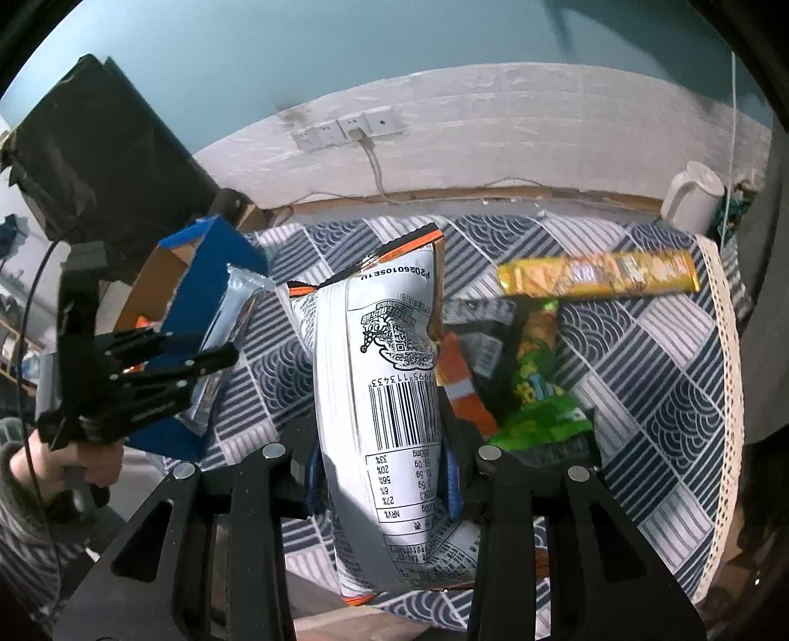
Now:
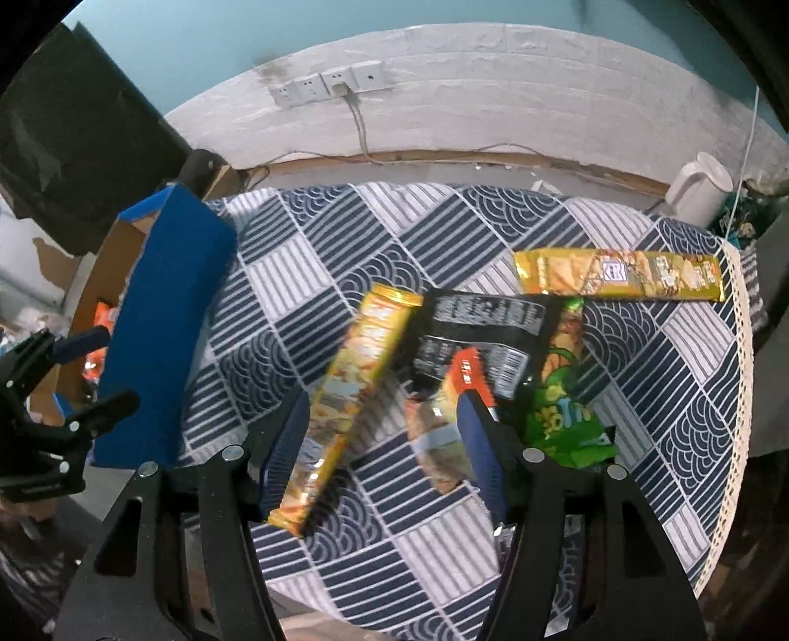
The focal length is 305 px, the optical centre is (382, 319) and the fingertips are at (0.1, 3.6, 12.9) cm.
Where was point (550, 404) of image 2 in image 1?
[523, 380]
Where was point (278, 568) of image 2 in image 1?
[288, 545]
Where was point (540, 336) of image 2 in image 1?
[513, 327]
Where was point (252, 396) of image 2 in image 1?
[278, 393]
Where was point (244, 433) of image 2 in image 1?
[271, 426]
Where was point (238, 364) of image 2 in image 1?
[267, 367]
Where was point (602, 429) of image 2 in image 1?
[577, 406]
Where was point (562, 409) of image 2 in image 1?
[534, 383]
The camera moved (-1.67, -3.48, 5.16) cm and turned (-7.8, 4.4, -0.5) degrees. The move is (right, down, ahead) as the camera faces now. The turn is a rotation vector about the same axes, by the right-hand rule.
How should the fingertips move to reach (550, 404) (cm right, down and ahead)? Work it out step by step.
In image 1: (523, 380)
Lens distortion: too large to triangulate
Estimated depth ≈ 16.1 cm
Right of the camera ≈ 10.3 cm
Down from the camera ≈ 5.1 cm
From the fingertips = (right, down, depth) - fingertips = (10.3, 5.1, 16.1) - (0.1, 3.6, 12.9) = (10.2, 1.5, 3.2) cm
If I closed now, would that point be between the fingertips? no
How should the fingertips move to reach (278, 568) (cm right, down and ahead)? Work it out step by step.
In image 1: (288, 545)
Lens distortion: too large to triangulate
Estimated depth ≈ 18.6 cm
Right of the camera ≈ -8.9 cm
Down from the camera ≈ 21.4 cm
From the fingertips = (right, down, depth) - fingertips = (-8.9, 21.4, 18.6) - (0.1, 3.6, 12.9) = (-9.0, 17.8, 5.7) cm
If I closed now, would that point be between the fingertips? no
